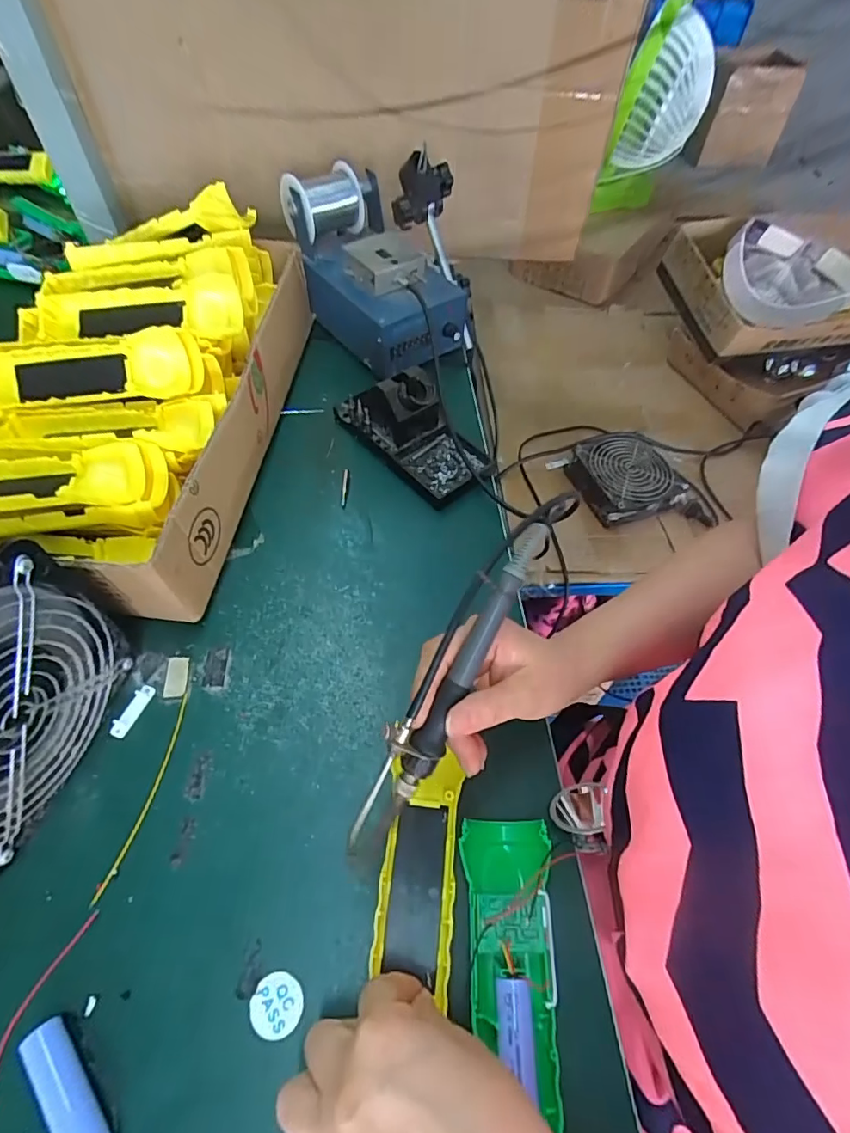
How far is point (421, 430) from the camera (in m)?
0.451
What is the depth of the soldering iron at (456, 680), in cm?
27.3
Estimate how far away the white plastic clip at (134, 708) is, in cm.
36.1
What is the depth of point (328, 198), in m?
0.532
